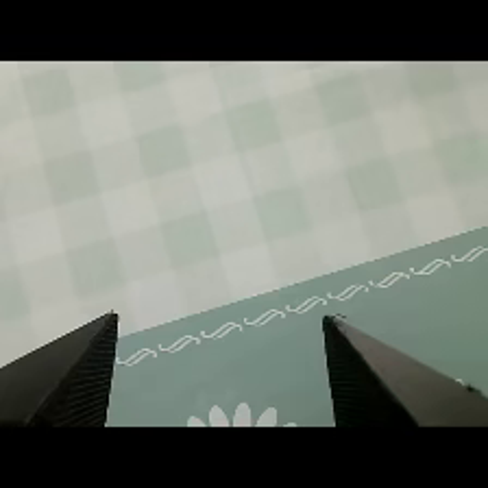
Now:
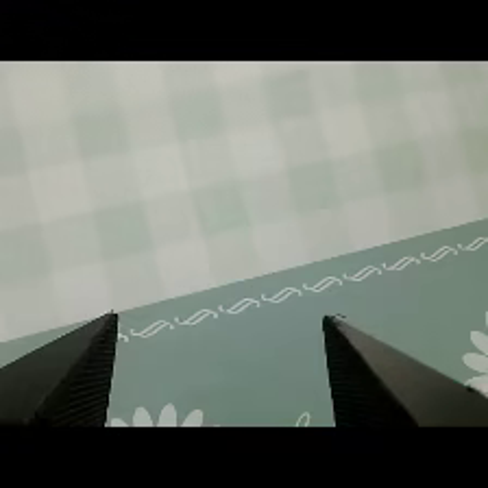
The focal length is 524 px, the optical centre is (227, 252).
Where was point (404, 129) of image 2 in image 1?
[463, 120]
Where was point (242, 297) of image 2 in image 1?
[308, 296]
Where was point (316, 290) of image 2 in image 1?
[384, 286]
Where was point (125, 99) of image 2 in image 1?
[185, 116]
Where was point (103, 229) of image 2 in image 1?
[171, 239]
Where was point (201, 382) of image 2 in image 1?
[272, 381]
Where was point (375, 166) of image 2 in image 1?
[436, 159]
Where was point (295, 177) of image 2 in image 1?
[353, 176]
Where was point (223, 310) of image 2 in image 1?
[290, 310]
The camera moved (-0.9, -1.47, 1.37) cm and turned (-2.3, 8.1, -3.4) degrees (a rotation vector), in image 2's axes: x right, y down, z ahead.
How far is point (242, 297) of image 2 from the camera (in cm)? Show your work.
Same point in image 1: (308, 296)
Lens distortion: small
With the camera's turn undone = (308, 296) rotated by (2.3, -8.1, 3.4) degrees = (231, 277)
Parallax in y = 277 - 297 = -20 px
Pixels from centre = 277 - 252 = 25 px
Depth = (focal length × move down - pixels from centre × move ahead) / parallax = (524 × (-1.47) - 25 × 1.37) / (-20) = (-770.28 - 34.25) / (-20) = -804.53 / (-20) = 40.2 cm
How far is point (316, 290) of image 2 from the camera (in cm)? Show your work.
Same point in image 1: (384, 286)
Lens distortion: small
With the camera's turn undone = (384, 286) rotated by (2.3, -8.1, 3.4) degrees = (304, 271)
Parallax in y = 271 - 290 = -19 px
Pixels from centre = 271 - 252 = 19 px
Depth = (focal length × move down - pixels from centre × move ahead) / parallax = (524 × (-1.47) - 19 × 1.37) / (-19) = (-770.28 - 26.03) / (-19) = -796.31 / (-19) = 41.9 cm
